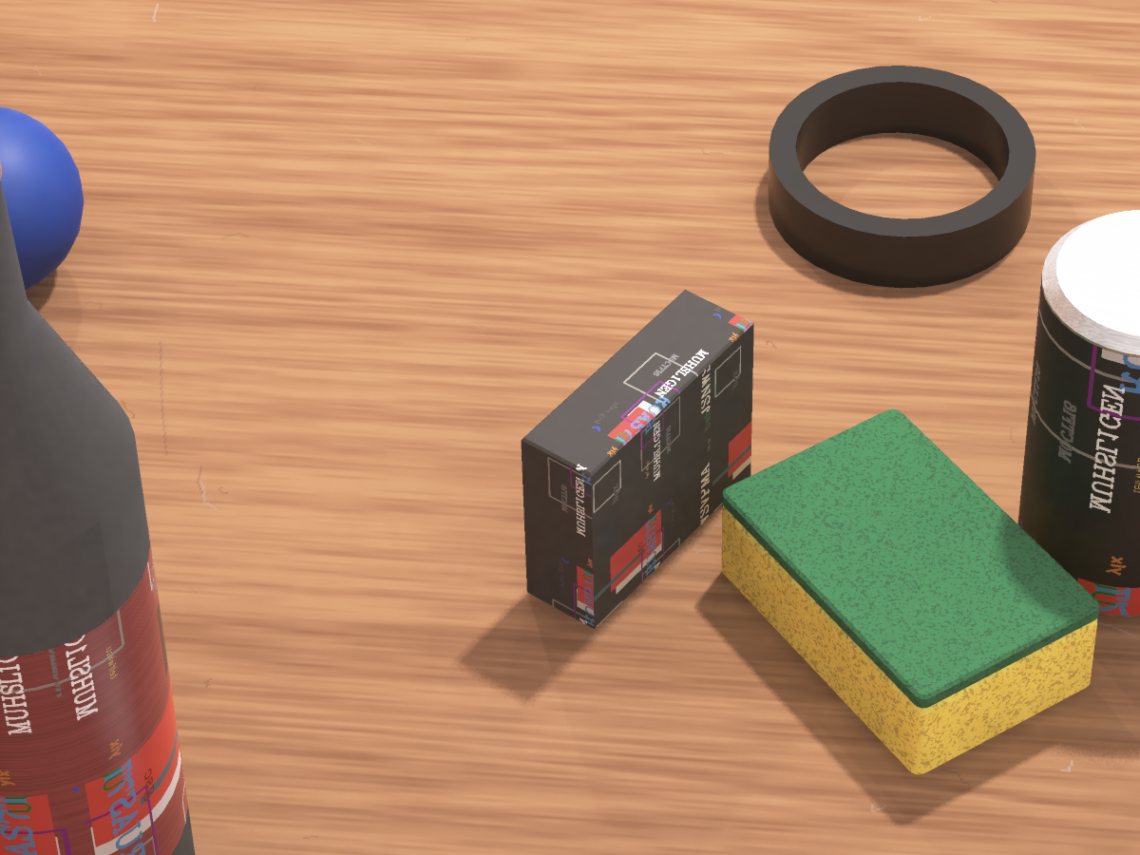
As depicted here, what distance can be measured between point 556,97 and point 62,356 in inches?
17.82

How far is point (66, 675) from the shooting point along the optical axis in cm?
97.2

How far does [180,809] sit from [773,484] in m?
0.23

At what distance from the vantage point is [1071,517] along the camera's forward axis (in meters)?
1.14

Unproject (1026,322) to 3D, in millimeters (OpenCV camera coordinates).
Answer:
(159, -37, 1267)

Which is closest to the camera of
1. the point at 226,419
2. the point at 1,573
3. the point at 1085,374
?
the point at 1,573

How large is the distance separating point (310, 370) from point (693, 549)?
15.7 centimetres

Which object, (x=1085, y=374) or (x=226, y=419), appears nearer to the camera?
(x=1085, y=374)

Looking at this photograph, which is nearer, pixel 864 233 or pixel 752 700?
pixel 752 700

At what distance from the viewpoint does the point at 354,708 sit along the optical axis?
1145mm

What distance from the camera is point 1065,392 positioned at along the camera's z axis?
111.0 cm

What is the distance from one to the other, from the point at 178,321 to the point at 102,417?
0.33m

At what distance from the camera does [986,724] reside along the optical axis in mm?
1122

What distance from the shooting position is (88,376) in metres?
0.95

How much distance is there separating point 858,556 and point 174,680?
0.722 feet

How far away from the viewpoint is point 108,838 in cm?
102.3

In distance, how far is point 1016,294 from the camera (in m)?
1.28

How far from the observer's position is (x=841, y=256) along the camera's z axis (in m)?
1.28

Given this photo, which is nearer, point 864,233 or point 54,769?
point 54,769

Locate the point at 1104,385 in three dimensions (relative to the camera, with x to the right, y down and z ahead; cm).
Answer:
(16.1, -1.3, 109.5)

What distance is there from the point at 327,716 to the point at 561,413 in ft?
0.40

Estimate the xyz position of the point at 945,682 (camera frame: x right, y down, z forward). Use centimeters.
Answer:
(11.3, 7.7, 109.8)

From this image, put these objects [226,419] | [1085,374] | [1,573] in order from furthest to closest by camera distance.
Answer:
1. [226,419]
2. [1085,374]
3. [1,573]
